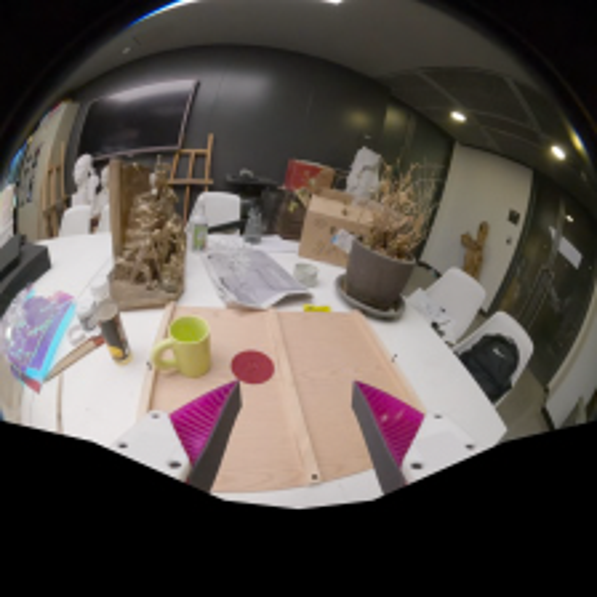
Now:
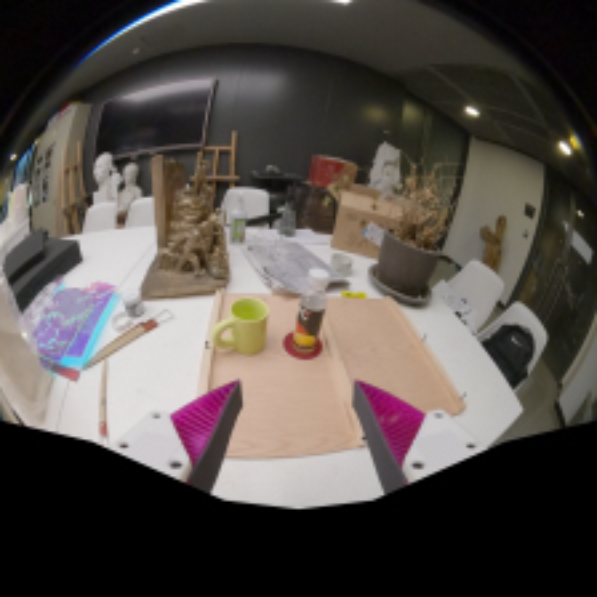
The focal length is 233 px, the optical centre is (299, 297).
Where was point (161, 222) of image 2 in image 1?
[116, 230]
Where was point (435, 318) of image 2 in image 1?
[408, 332]
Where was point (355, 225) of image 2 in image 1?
[324, 231]
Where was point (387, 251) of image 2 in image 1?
[355, 261]
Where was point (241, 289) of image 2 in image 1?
[193, 302]
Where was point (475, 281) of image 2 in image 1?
[455, 289]
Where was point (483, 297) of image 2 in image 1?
[463, 306]
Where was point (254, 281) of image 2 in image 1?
[209, 293]
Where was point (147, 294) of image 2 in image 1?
[100, 306]
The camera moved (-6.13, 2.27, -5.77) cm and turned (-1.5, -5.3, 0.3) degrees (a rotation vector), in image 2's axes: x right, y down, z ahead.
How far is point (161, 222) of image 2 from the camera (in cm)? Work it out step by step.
Match in image 1: (116, 230)
Lens distortion: too large to triangulate
Estimated depth ≈ 57.9 cm
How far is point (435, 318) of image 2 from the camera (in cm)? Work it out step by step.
Match in image 1: (408, 332)
Lens distortion: too large to triangulate
Estimated depth ≈ 71.9 cm
